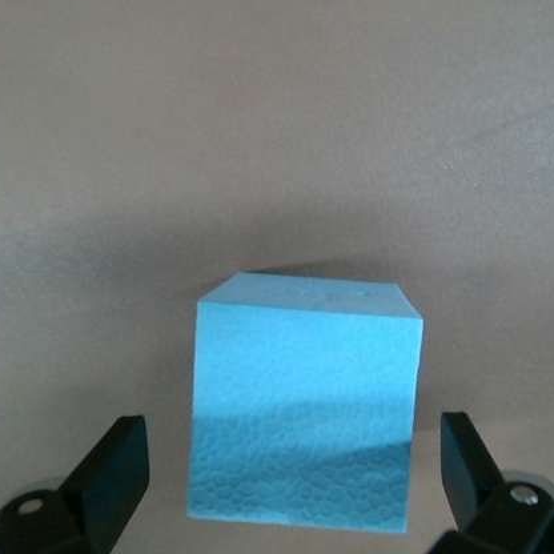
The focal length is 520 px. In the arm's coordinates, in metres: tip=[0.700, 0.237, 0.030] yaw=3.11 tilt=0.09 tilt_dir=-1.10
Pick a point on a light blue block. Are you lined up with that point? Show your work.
Light blue block: at (308, 361)
Where the gripper would land: (294, 424)
Gap right in the picture ≈ 0.007 m
Gap up in the picture ≈ 0.028 m
Picture right, in the arm's axes = (cos(yaw), sin(yaw)) = (cos(3.11), sin(3.11)) = (-1.000, 0.032)
Picture up, in the arm's axes = (-sin(yaw), cos(yaw)) = (-0.032, -1.000)
Move = gap right * picture right + gap up * picture up = 0.007 * (-1.000, 0.032) + 0.028 * (-0.032, -1.000) = (-0.008, -0.028) m
Target = tip + move = (0.700, 0.237) + (-0.008, -0.028) = (0.692, 0.209) m
Length of the move = sqrt((-0.008)^2 + (-0.028)^2) = 0.029 m
Lined up (within 0.02 m)? 0.029 >= 0.02, so no
